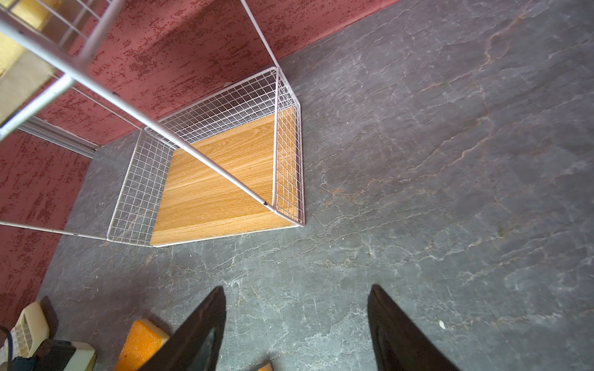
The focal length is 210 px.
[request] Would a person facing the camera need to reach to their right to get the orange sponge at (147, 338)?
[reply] Yes.
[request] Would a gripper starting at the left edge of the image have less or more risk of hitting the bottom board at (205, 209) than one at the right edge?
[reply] More.
